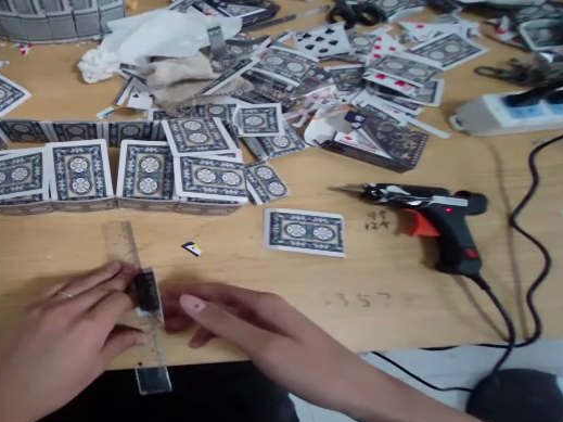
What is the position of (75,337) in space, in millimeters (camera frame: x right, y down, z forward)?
(-133, 121, 211)

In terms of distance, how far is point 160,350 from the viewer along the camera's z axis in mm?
310

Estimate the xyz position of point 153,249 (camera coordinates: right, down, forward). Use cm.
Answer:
(-11.9, 5.4, 33.6)

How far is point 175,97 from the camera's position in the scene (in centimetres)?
38.1

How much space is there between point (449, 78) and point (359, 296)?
37.9 centimetres

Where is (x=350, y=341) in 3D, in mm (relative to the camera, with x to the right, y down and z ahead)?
(54, 161, 395)

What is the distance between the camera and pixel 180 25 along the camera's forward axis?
392 mm

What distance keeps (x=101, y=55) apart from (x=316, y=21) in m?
0.31

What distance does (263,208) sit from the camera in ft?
1.30

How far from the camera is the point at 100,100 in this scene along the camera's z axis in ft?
1.25

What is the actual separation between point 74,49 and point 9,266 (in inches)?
14.93

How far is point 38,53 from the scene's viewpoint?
1.157 feet

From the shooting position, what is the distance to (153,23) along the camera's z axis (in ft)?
1.25

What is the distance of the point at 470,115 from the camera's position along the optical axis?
1.716 feet

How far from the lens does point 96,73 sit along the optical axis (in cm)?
35.4
